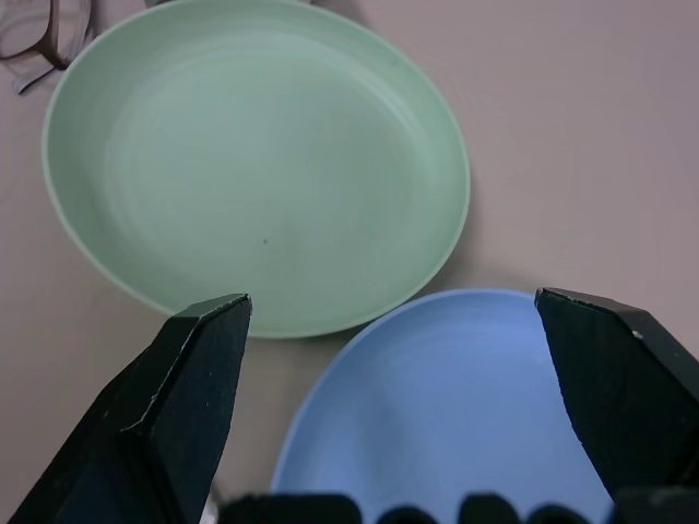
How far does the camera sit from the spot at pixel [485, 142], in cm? Around 25.6 centimeters
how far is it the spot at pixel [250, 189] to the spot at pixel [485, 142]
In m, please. Around 0.144 meters
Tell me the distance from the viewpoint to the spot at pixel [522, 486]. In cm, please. Around 18.0 centimeters
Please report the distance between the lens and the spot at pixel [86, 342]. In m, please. Around 0.164 meters
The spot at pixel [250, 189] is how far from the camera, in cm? Around 20.2 centimeters
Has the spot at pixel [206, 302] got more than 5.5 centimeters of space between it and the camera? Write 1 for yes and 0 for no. 1
